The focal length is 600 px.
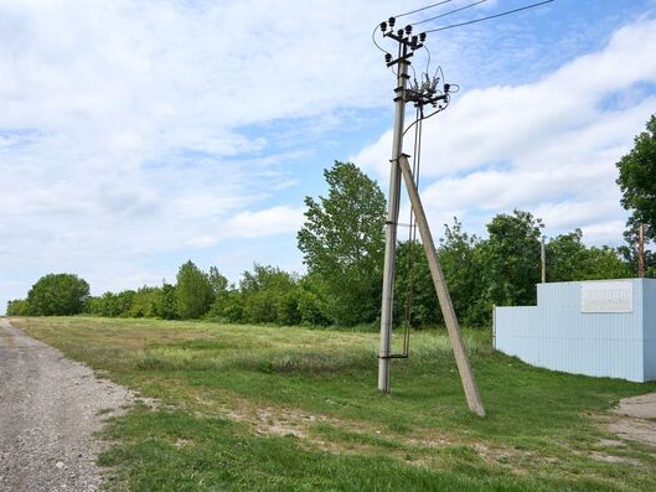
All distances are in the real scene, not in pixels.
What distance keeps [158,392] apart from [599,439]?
27.0 ft

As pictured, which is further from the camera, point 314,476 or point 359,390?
point 359,390

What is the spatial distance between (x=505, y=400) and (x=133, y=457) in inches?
417

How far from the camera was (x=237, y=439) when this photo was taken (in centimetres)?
797

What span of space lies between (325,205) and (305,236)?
2980mm

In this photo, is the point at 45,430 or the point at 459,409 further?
the point at 459,409

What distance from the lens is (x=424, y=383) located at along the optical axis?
17.8 metres

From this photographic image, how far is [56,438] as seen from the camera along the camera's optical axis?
796 cm

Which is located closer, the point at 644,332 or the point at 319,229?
the point at 644,332

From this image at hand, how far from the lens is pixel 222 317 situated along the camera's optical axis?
223 feet

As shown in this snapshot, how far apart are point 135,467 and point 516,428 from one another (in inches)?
291

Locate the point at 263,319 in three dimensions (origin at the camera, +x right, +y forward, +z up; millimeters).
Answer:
(-6595, 61616, -7478)

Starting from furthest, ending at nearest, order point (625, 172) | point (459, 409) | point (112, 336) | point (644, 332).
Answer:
point (112, 336) → point (625, 172) → point (644, 332) → point (459, 409)

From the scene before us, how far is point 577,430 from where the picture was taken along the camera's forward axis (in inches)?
444

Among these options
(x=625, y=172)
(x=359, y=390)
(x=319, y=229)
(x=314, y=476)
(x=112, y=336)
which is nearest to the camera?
(x=314, y=476)

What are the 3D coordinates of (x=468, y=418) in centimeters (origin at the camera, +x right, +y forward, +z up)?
(271, 1171, -333)

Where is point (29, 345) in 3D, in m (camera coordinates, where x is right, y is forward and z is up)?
(-11.98, 24.07, -3.98)

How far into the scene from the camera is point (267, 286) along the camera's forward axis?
71.6 meters

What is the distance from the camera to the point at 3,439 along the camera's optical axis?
25.8 feet

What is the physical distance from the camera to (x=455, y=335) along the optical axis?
1301 cm

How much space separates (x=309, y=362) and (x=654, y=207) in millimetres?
17196

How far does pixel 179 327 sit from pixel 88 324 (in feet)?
32.1

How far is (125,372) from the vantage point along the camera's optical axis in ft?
49.4
